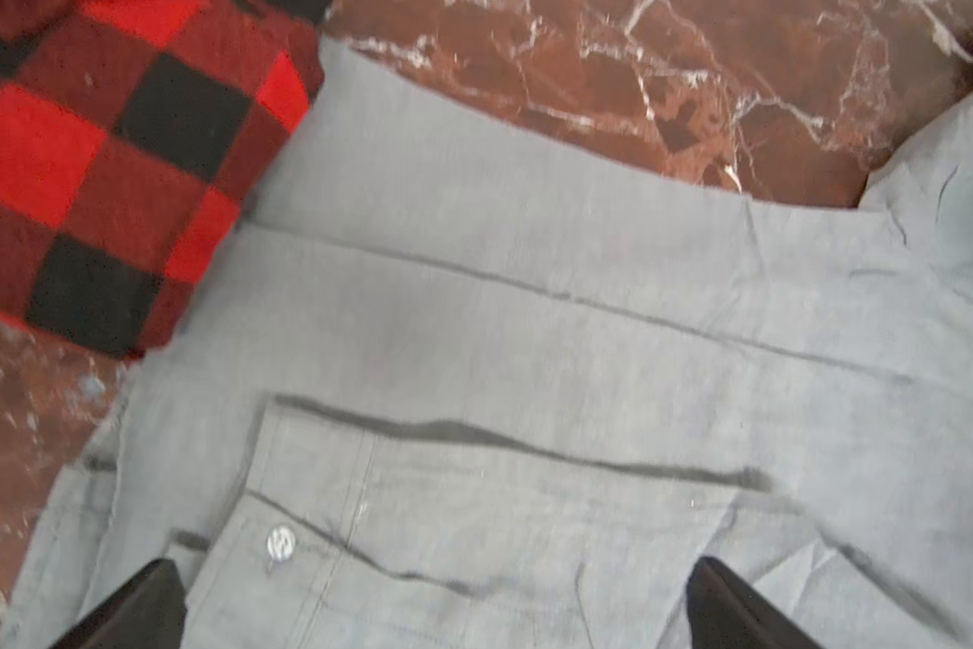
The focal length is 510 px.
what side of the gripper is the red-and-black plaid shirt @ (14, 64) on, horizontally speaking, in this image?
Left.
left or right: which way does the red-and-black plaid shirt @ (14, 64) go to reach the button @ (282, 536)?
Right.
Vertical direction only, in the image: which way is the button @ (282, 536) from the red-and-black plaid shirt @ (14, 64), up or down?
Down.
